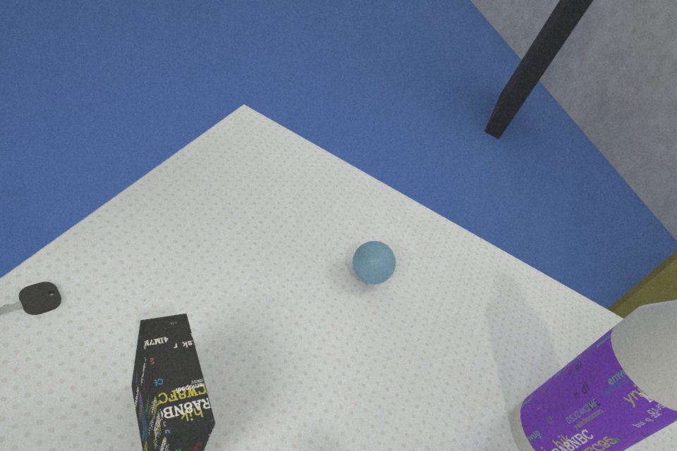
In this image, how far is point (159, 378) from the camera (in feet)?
0.90

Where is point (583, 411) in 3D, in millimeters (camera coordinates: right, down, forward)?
(170, 130, 362)

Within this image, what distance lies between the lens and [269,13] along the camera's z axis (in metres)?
2.76

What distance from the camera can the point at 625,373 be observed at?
333 mm

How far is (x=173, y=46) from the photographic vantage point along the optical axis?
2.22 meters

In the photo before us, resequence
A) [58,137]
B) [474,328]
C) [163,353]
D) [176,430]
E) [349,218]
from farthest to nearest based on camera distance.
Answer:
[58,137], [349,218], [474,328], [163,353], [176,430]

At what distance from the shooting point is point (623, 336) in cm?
34.0

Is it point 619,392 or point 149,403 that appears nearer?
point 149,403

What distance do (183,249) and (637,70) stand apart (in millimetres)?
3022

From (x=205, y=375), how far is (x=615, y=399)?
278 millimetres

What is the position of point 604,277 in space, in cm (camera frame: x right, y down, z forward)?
(107.7, 21.0, 211.2)

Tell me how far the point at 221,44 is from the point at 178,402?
7.665ft

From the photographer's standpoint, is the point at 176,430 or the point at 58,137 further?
the point at 58,137

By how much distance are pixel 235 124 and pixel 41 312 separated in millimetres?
298

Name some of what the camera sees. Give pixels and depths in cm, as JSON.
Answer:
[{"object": "key", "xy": [35, 299], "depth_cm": 36.4}, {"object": "ball", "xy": [374, 262], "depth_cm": 45.8}]

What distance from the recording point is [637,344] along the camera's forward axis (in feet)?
1.07

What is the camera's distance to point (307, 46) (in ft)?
8.65

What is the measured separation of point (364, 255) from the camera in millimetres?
461
